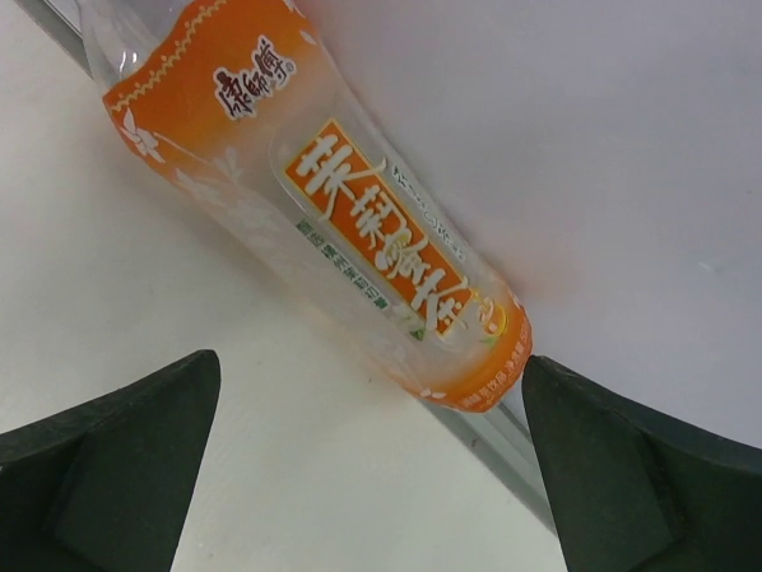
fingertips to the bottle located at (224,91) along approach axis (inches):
1.6
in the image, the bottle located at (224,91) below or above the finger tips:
above
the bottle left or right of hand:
left
